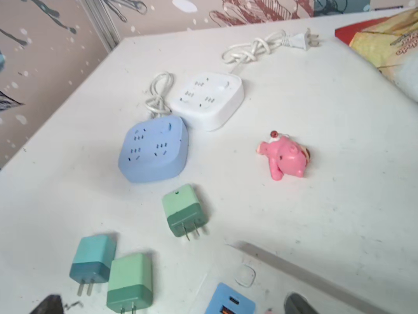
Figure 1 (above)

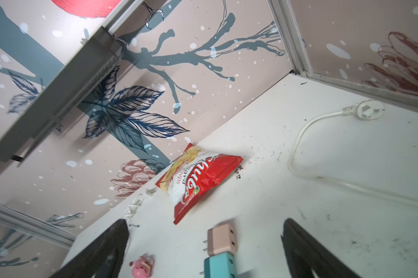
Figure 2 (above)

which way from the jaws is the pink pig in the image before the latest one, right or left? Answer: right
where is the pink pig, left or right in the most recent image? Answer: left
